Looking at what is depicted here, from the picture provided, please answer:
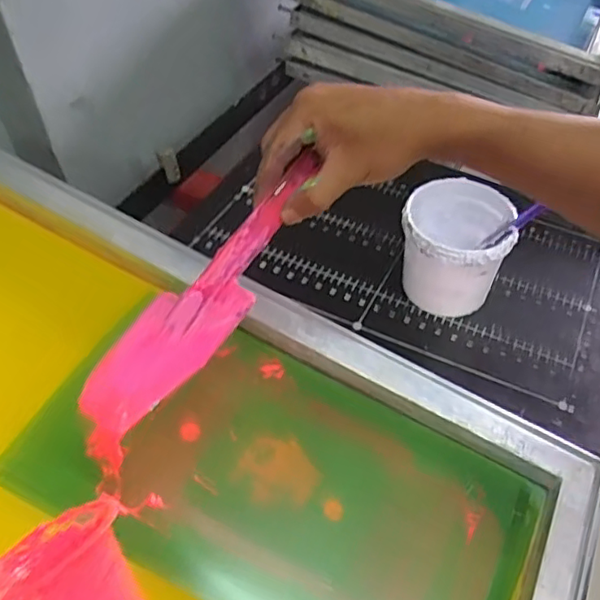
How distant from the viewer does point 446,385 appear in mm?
513

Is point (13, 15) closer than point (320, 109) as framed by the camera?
No

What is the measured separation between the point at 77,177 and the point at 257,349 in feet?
1.359

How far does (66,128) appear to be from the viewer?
2.569 feet

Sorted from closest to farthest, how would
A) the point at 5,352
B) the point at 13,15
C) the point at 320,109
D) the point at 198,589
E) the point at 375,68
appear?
the point at 320,109
the point at 198,589
the point at 5,352
the point at 13,15
the point at 375,68

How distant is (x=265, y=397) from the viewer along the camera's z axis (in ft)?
1.702

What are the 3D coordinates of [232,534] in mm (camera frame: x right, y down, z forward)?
(-48, 174, 459)

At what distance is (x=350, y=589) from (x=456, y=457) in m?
0.135

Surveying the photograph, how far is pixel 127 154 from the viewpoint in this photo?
0.896 meters

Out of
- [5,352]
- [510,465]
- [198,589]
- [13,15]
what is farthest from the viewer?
[13,15]

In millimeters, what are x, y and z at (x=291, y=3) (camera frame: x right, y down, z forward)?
(-11, -479, 984)

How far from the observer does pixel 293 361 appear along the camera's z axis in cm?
54.1

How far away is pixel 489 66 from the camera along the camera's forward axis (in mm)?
861

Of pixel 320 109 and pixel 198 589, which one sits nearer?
pixel 320 109

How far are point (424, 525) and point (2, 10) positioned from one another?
65.9 centimetres

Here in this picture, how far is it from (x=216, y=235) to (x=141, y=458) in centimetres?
40.8

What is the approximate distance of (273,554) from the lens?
1.494 ft

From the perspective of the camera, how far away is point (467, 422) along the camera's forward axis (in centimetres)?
49.4

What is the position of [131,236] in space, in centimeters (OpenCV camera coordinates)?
(-15.2, -5.8, 57.6)

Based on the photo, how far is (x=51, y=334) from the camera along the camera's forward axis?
1.824 ft

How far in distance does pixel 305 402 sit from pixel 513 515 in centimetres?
19.4

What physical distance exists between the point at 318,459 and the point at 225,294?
6.74 inches
